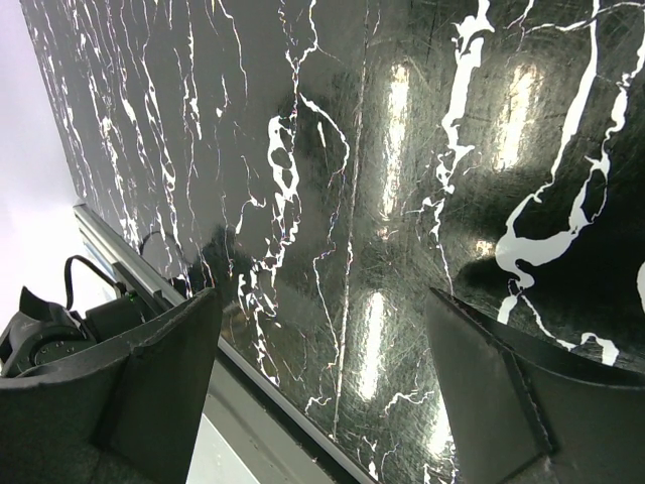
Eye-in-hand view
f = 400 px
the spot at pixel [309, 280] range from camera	22.6 centimeters
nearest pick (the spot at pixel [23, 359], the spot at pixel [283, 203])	the spot at pixel [283, 203]
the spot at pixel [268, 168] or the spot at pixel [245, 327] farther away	the spot at pixel [245, 327]
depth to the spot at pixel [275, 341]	28.2 centimeters
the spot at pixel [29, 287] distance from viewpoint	67.8 centimeters
